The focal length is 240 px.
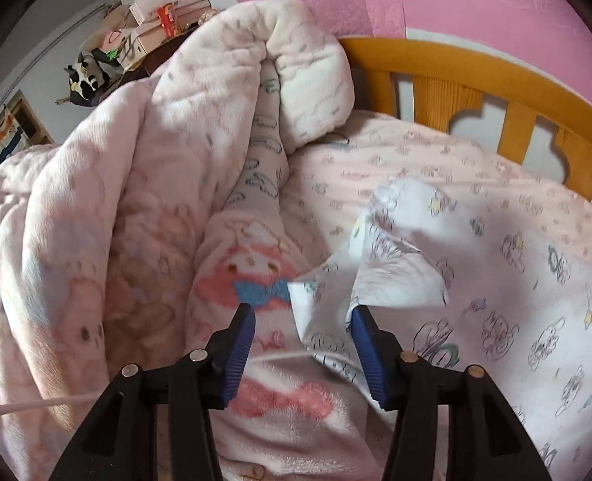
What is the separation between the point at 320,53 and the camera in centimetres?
26.9

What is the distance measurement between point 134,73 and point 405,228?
814 mm

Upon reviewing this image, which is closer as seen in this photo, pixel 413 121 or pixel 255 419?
pixel 255 419

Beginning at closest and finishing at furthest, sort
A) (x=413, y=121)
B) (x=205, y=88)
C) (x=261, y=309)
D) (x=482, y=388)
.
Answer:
(x=482, y=388), (x=261, y=309), (x=205, y=88), (x=413, y=121)

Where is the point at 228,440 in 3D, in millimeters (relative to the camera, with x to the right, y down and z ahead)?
(-40, 113, 98)

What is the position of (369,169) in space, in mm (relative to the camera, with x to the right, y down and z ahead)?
(105, -103, 327)

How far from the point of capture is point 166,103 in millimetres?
210

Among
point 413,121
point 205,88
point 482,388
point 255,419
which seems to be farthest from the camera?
point 413,121

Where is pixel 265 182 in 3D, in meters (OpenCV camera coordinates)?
(-0.037, -0.070, 0.285)

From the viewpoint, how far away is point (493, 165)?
0.814 ft

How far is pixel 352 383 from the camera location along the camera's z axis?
0.136 metres

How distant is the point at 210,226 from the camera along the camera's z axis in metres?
0.213

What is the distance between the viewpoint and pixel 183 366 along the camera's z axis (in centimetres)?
6.7

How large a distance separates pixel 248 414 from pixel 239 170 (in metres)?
0.239

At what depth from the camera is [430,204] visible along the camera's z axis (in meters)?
0.243

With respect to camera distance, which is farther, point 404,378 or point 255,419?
point 255,419

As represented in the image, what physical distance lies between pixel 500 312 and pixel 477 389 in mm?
188

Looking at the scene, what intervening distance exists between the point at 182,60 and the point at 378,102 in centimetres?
34.8

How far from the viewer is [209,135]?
22.7 cm

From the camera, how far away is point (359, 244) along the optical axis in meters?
0.242

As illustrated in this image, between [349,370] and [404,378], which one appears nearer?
[404,378]

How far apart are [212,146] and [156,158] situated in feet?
0.204

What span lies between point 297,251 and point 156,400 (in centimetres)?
18.4
